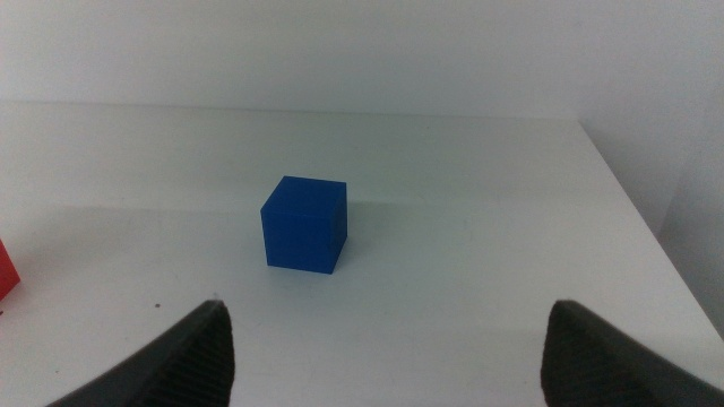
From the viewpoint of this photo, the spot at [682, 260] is 62.9 cm away.
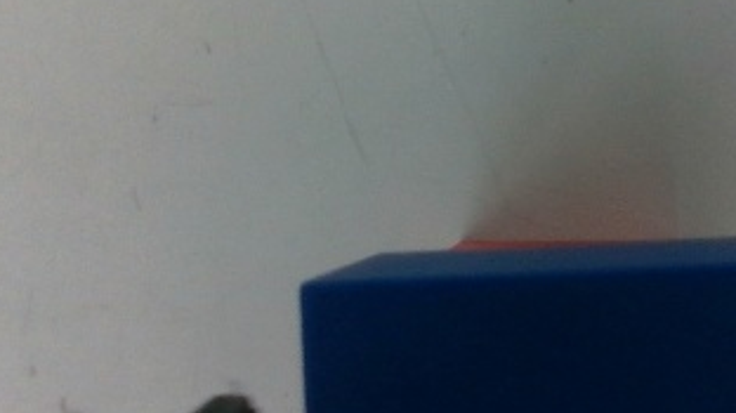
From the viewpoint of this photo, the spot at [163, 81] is 24.5 cm away.
